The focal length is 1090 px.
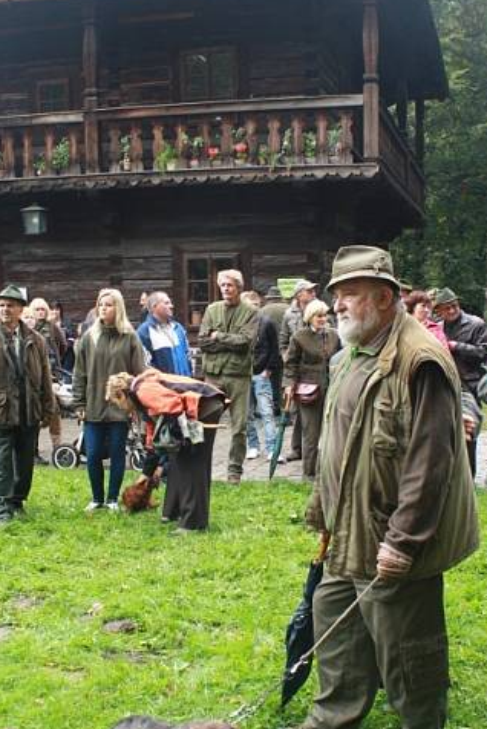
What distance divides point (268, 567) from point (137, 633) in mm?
1506

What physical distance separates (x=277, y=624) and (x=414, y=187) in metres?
18.0

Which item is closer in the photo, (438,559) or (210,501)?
(438,559)

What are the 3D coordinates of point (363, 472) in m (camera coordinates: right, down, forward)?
(0.49, 0.44, 4.38)

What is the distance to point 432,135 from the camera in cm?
3407

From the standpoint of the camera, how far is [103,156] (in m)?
17.5

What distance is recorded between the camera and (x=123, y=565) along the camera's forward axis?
7.80m

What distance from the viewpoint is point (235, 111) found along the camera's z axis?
661 inches

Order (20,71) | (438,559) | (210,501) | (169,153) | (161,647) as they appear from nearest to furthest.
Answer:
(438,559), (161,647), (210,501), (169,153), (20,71)

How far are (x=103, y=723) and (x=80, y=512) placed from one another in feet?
15.1

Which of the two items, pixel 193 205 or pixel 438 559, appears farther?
pixel 193 205

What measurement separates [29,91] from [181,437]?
43.5 ft

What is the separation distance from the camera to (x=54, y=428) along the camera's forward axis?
31.9ft

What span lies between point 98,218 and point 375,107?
17.3ft

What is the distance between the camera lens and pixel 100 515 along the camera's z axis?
9.39m

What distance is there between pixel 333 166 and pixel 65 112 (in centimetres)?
480

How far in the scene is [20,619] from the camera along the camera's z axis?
6663 mm

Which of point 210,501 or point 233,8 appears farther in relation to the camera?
point 233,8

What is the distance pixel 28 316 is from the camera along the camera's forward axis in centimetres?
1258

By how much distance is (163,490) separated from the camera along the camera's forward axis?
1034 centimetres

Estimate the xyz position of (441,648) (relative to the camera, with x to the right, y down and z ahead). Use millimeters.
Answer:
(805, 1152, 4364)

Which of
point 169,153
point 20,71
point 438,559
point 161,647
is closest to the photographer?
point 438,559

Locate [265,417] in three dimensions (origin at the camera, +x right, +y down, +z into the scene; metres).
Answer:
(0.24, 0.58, 11.85)
